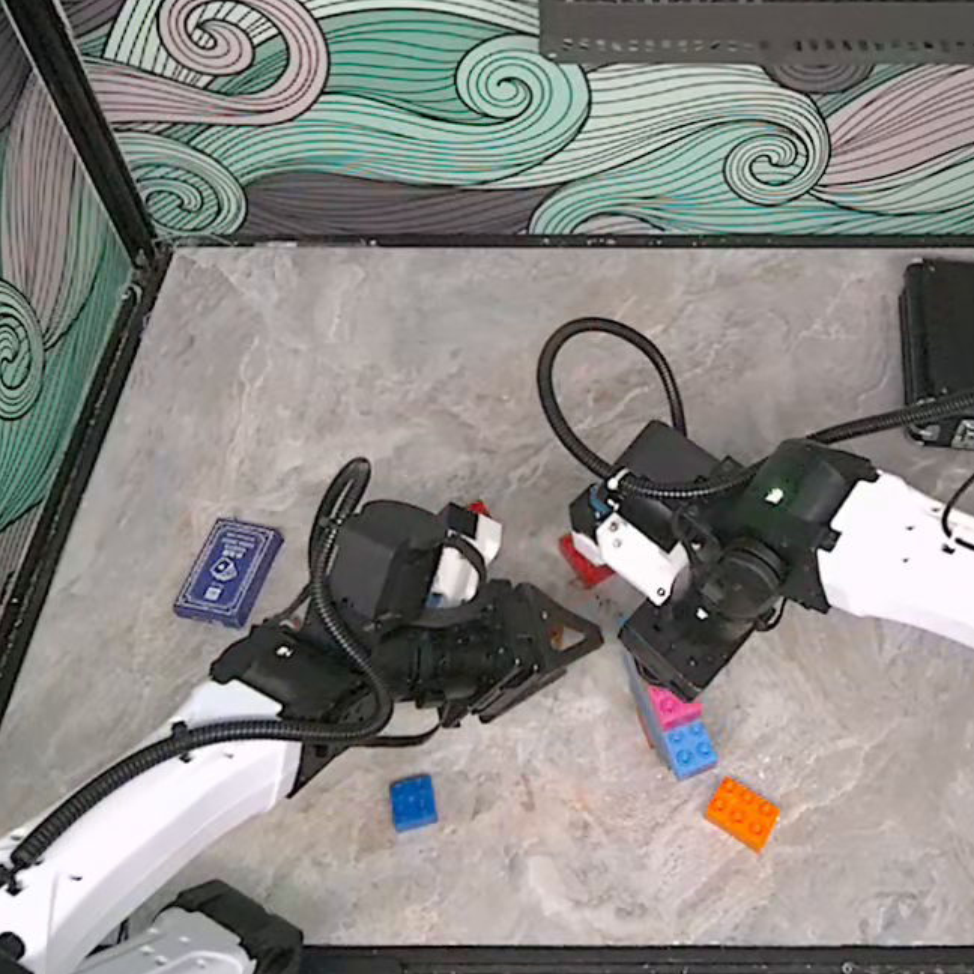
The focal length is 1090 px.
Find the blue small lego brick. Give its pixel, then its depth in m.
(415, 806), 0.835 m
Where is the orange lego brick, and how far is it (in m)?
(734, 807), 0.833 m
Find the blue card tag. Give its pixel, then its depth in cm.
(224, 582), 94.5 cm
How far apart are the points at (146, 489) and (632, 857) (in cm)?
55.7
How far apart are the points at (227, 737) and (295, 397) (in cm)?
57.7
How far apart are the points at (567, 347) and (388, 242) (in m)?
0.59
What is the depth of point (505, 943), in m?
0.79
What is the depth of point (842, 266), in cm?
121.6
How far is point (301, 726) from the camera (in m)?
0.58
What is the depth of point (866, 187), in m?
1.23
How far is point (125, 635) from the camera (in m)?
0.94
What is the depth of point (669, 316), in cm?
117.4
